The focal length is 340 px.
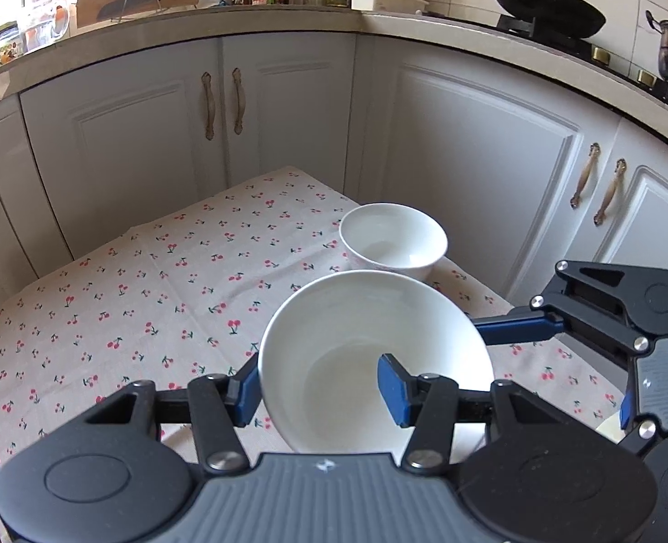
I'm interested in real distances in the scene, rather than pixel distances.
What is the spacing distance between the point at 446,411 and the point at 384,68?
32.96 inches

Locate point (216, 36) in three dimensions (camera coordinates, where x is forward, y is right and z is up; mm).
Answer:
(494, -215, 441)

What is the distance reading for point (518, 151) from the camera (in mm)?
588

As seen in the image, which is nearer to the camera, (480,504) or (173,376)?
(480,504)

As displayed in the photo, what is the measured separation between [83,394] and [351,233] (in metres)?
0.319

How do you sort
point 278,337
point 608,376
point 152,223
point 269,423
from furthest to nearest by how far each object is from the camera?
point 608,376
point 152,223
point 269,423
point 278,337

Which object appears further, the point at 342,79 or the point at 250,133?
the point at 342,79

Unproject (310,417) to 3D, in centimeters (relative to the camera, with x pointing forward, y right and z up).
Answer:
(14.4, -1.1, -6.6)

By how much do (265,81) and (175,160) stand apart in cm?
25.1

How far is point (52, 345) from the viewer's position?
262mm

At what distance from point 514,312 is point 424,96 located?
686 millimetres

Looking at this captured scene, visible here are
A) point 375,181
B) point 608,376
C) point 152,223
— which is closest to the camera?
point 152,223

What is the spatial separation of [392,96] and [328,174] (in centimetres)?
29.7

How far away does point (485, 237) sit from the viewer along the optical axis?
2.451 ft

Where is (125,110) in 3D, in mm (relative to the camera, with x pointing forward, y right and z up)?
(462, -361, 285)

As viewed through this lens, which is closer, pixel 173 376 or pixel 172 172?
pixel 173 376

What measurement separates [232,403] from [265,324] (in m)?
0.219

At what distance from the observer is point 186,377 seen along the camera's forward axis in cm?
26.4

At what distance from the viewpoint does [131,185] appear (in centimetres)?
54.9

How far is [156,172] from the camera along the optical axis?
1.891 feet

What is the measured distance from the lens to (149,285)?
0.338 meters

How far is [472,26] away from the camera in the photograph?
47.1 cm

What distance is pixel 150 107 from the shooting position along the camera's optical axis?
0.493 meters
